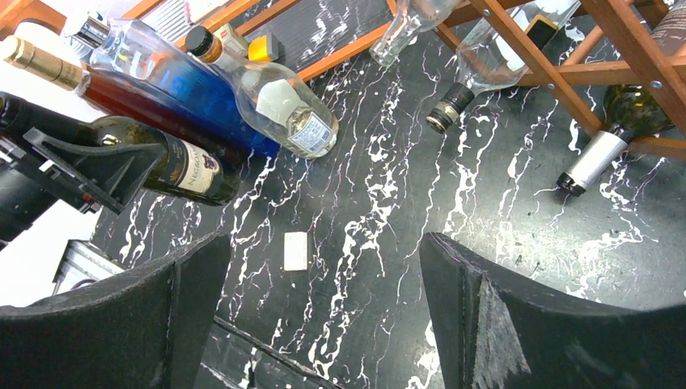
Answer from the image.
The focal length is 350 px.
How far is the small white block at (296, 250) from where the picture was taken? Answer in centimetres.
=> ~51.9 centimetres
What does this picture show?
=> A gripper's dark fingers reach over a black surface with white marbling, with several bottles standing at the upper left, others in a wooden rack along the top, and a small white rectangular object in the middle.
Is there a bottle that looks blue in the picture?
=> Yes, at the upper left.
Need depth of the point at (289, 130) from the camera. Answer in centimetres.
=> ~46.1 centimetres
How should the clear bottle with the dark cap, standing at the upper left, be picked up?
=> Grip it gently but firmly around the body and lift it straight up, without knocking the bottles beside it.
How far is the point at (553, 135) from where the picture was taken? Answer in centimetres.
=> ~42.7 centimetres
